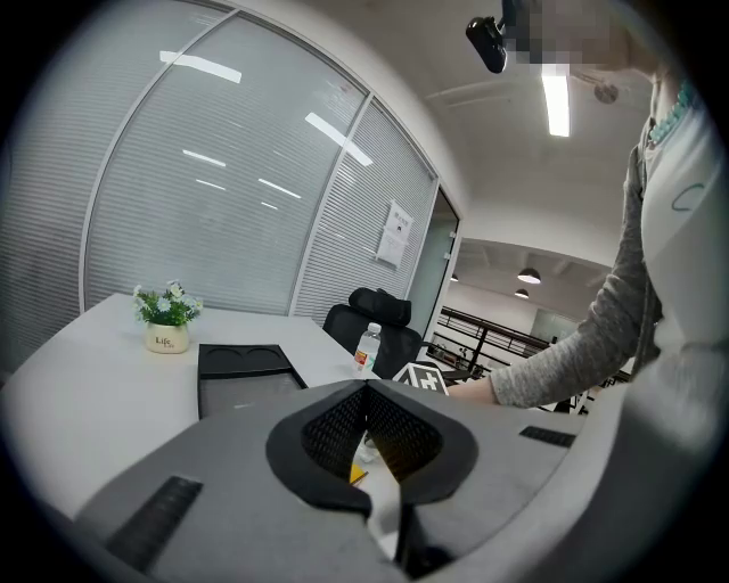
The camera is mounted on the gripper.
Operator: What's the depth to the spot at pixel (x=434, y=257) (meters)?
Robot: 2.466 meters
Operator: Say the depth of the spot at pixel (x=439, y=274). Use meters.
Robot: 2.458 meters
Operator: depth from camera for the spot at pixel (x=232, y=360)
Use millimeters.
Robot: 306 millimeters
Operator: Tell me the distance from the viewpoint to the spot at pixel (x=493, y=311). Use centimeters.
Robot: 448.5 centimeters
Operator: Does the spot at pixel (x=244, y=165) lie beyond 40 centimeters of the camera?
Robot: Yes
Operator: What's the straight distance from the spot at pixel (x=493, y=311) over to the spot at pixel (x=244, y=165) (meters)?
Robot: 6.024 meters
